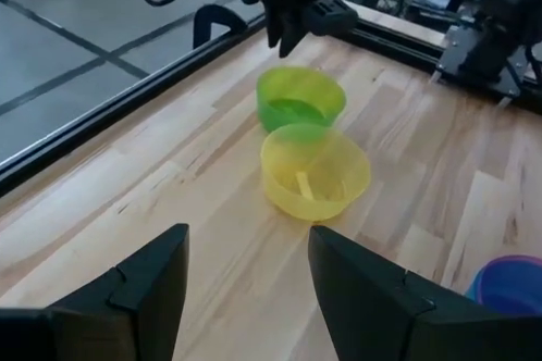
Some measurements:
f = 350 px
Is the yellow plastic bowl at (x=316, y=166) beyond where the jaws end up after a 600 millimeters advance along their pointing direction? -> No.
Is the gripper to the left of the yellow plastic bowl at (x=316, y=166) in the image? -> Yes.
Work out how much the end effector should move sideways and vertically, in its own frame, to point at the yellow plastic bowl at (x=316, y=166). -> Right 101 millimeters and down 73 millimeters.
